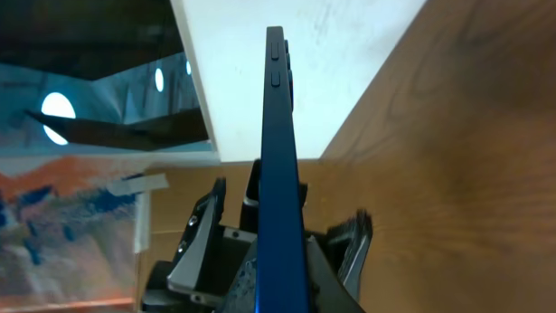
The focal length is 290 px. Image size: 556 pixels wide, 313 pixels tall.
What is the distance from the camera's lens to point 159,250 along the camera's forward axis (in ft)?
2.887

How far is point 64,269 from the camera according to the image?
2.745 ft

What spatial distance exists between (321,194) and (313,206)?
0.050 m

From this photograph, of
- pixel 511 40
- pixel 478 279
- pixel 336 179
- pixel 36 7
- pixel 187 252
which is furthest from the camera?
pixel 336 179

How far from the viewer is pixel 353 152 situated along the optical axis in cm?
71.3

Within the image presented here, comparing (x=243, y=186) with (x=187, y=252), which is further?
(x=243, y=186)

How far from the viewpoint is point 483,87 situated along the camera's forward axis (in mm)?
326

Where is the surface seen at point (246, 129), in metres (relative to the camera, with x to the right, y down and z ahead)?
(-0.084, -0.070, 0.774)

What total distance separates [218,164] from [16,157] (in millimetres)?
622

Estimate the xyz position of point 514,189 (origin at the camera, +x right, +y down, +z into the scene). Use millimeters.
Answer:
(238, 33, 294)

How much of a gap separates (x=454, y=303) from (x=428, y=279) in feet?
0.172

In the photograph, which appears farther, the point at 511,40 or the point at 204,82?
the point at 204,82

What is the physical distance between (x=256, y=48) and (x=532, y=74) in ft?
1.197

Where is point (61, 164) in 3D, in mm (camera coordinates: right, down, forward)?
(-672, 24, 901)

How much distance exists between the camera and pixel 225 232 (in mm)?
242

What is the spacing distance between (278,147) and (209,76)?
50.1 cm

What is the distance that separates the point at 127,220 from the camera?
2.909ft

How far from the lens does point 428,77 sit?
419mm

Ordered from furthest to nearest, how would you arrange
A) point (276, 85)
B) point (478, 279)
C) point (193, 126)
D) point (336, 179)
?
point (336, 179) → point (193, 126) → point (478, 279) → point (276, 85)

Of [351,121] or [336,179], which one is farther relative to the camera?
[336,179]

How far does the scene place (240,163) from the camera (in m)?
0.979

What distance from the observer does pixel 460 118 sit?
0.362m

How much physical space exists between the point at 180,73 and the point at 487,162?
21.00 inches
